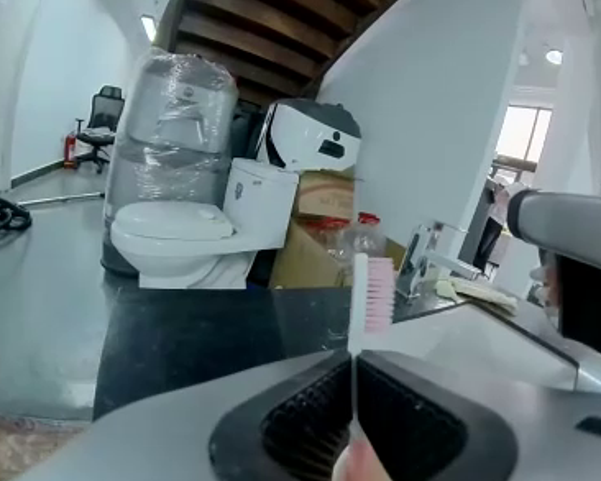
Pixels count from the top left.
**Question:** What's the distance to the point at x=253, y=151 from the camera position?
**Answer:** 65.3 inches.

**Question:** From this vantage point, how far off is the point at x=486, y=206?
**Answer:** 56.0 inches.

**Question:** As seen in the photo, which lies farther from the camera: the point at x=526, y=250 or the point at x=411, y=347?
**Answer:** The point at x=526, y=250.

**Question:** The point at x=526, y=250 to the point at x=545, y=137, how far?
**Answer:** 32.9 inches.

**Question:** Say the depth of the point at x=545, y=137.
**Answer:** 43.3 inches.

